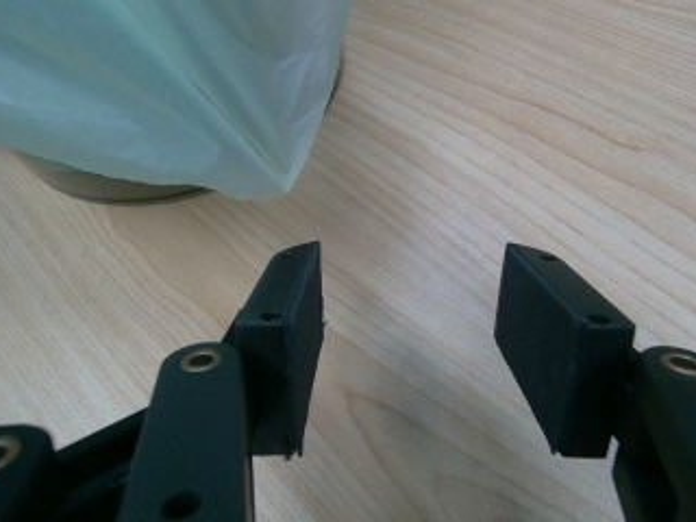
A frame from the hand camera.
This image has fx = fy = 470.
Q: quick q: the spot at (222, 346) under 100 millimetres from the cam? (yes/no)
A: yes
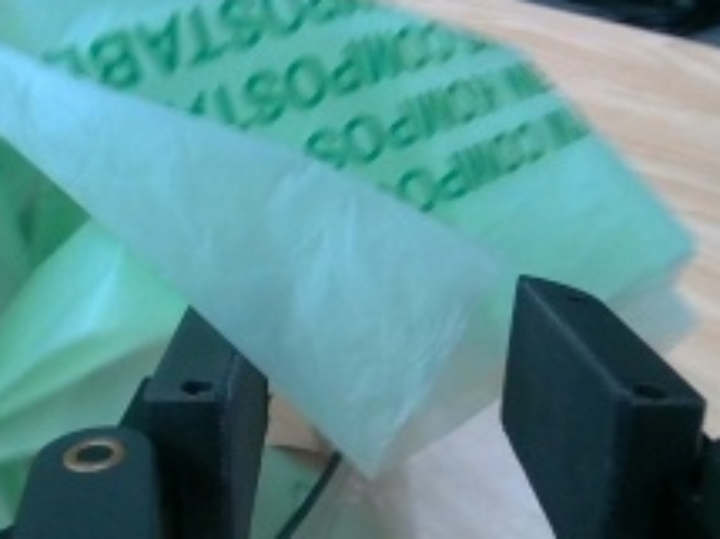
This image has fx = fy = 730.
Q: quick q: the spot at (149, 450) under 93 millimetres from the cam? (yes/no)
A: yes
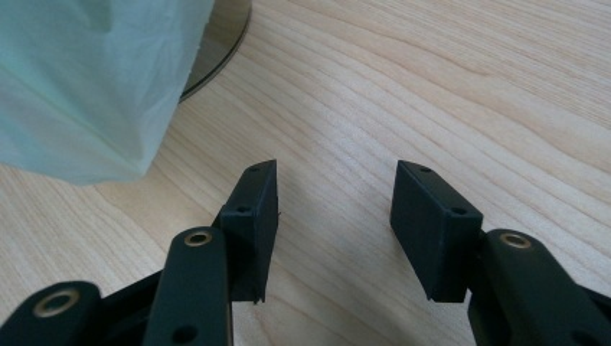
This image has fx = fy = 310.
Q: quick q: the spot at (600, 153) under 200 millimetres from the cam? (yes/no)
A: yes
